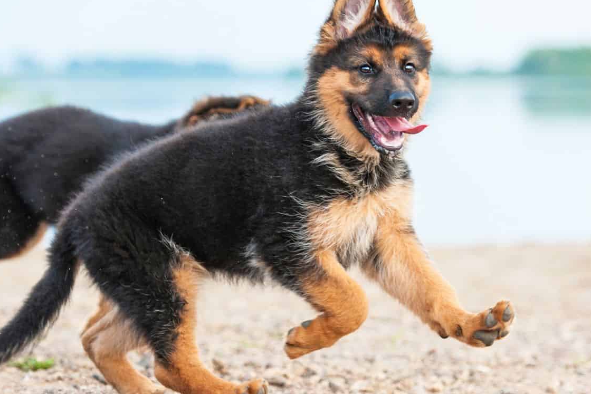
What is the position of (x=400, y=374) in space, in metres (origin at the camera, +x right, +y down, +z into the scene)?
(0.83, 1.41, 7.23)

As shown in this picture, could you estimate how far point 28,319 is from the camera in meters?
5.62

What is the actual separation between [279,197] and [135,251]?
3.00 ft

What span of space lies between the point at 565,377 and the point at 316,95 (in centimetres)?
347

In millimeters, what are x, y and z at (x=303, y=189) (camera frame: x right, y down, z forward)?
(47, -46, 5286)

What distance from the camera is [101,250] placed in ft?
17.7

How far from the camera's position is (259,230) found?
17.2 feet

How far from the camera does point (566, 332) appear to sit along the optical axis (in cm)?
970

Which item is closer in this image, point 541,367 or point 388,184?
point 388,184

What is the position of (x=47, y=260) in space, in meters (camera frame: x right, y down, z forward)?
(-1.59, 0.41, 5.80)

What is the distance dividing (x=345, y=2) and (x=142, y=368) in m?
3.22

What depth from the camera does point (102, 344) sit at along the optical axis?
5973 millimetres

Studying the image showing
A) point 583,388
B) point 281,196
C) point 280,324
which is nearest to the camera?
point 281,196

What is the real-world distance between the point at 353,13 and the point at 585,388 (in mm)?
3577

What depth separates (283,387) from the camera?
21.8ft

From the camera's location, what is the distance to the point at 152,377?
6774 mm

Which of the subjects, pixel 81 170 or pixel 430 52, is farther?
pixel 81 170

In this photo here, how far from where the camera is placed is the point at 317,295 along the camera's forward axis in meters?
5.08

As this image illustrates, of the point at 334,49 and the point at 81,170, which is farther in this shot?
the point at 81,170

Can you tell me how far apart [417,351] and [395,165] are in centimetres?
309

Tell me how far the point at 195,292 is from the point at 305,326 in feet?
2.48

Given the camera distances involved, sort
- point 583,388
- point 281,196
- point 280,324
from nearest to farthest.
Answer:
1. point 281,196
2. point 583,388
3. point 280,324

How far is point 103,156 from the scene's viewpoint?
7318mm
